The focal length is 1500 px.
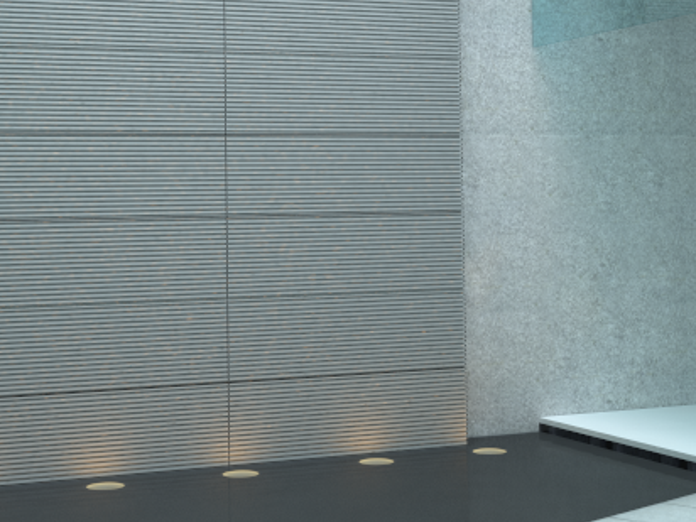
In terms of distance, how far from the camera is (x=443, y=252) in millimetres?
6011

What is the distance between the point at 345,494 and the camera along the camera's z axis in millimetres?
5101

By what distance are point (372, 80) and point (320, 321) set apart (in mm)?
968

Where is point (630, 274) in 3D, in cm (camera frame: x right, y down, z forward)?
(124, 6, 656)

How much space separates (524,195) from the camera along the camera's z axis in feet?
20.8

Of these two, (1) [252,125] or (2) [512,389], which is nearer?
(1) [252,125]

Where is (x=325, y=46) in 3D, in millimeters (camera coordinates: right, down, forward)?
(-89, -836, 5794)

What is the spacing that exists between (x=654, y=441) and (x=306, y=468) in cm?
131

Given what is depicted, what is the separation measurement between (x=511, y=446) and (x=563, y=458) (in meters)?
0.35

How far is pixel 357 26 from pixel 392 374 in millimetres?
1373

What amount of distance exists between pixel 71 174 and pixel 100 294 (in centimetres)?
45

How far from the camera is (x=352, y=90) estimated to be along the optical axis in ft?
19.2

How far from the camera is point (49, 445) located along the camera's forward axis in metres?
5.45

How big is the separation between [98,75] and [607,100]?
2.29 m

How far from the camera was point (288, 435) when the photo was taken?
5771 mm

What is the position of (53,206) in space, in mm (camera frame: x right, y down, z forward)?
(-1060, -197, 5421)

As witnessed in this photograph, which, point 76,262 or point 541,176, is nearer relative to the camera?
point 76,262

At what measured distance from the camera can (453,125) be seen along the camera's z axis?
6.00 meters

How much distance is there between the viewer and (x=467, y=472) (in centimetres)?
547

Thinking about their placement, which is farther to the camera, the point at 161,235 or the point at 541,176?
the point at 541,176

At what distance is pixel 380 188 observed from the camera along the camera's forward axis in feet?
19.4
